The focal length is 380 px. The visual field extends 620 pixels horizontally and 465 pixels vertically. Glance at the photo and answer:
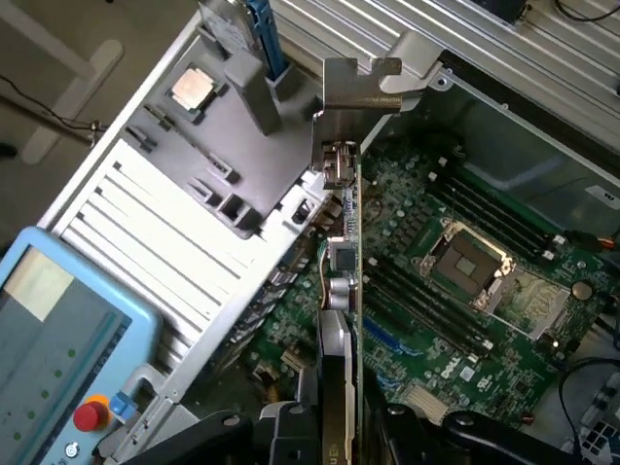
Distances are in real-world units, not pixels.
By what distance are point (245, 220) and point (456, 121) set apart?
245mm

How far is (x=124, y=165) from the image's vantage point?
49.5 cm

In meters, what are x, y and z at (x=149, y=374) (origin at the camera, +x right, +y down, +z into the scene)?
(-0.136, 0.120, 0.321)

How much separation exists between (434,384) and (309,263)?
0.625 ft

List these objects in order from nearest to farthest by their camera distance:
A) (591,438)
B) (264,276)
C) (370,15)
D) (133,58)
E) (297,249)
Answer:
(264,276)
(297,249)
(591,438)
(370,15)
(133,58)

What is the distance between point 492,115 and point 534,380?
0.288 metres

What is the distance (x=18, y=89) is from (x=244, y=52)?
1.703 metres

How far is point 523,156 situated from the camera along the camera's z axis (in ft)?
1.076

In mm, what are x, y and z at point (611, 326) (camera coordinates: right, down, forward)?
(332, 103, 417)

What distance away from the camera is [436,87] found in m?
0.295

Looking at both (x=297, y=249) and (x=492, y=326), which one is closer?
(x=297, y=249)

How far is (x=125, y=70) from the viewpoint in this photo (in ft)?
4.881

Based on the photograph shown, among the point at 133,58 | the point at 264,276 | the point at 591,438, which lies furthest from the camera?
the point at 133,58

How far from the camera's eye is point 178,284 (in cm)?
47.3

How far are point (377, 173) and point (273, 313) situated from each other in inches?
7.85

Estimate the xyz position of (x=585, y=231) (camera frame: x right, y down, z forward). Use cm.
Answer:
(27.4, -0.1, 37.9)

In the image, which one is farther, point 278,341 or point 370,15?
point 370,15

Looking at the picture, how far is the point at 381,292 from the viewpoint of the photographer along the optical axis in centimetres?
42.6

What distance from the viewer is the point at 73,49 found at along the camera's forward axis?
152.7 cm

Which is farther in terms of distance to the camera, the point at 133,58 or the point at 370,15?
the point at 133,58

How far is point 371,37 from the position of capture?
19.01 inches

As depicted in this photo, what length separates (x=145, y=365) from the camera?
0.326 metres

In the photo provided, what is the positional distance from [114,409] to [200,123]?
335mm
